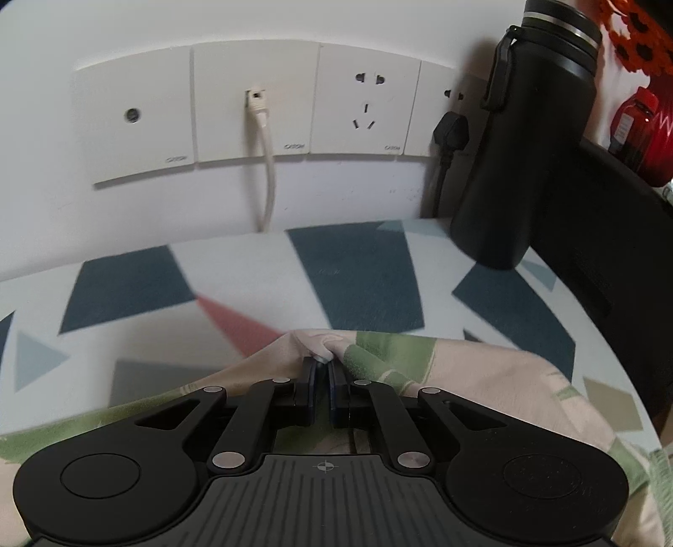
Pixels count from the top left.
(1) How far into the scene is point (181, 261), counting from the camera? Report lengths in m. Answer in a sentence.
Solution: The z-distance from the camera to point (181, 261) is 0.222 m.
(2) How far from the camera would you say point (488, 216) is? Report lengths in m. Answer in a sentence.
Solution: From the viewpoint of this photo, point (488, 216) is 0.235 m away.
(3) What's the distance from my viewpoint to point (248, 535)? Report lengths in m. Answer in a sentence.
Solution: In camera coordinates, point (248, 535) has a depth of 0.038 m.
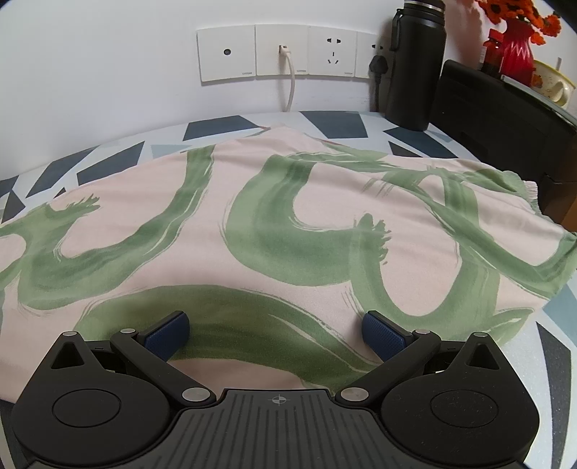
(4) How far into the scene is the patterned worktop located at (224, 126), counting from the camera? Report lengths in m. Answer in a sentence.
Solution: The z-distance from the camera to the patterned worktop located at (224, 126) is 0.361 m.
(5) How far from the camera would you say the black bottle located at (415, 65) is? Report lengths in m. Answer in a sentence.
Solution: From the viewpoint of this photo, the black bottle located at (415, 65) is 0.301 m away.
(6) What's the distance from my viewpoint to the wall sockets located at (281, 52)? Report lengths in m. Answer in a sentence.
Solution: In camera coordinates, the wall sockets located at (281, 52) has a depth of 0.330 m.
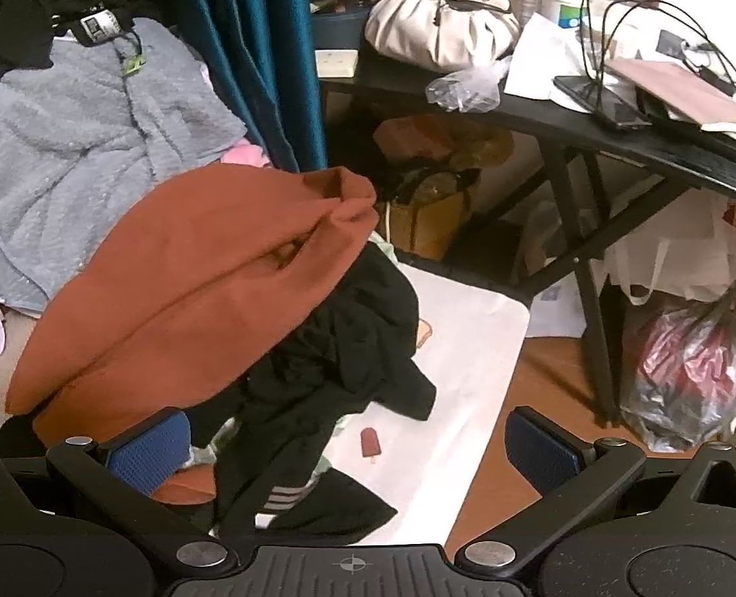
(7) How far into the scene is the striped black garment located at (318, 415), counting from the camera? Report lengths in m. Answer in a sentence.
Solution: The z-distance from the camera to the striped black garment located at (318, 415) is 0.473 m.
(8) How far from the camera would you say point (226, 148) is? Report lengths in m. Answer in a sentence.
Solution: From the viewpoint of this photo, point (226, 148) is 0.592 m away.
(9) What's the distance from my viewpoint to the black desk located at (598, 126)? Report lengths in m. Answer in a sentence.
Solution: In camera coordinates, the black desk located at (598, 126) has a depth of 0.605 m.
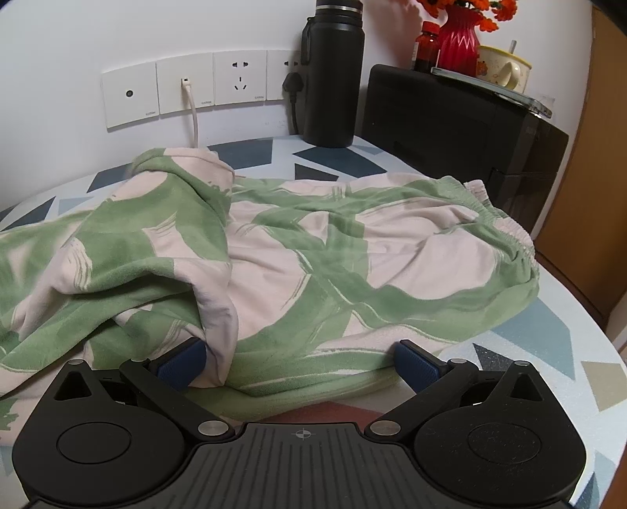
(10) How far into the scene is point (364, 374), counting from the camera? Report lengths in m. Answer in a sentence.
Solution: The z-distance from the camera to point (364, 374) is 0.142 m.
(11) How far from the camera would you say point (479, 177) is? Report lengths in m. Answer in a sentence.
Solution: From the viewpoint of this photo, point (479, 177) is 0.310 m away.
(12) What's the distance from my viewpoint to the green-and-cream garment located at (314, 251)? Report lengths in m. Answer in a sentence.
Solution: In camera coordinates, the green-and-cream garment located at (314, 251) has a depth of 0.227 m.
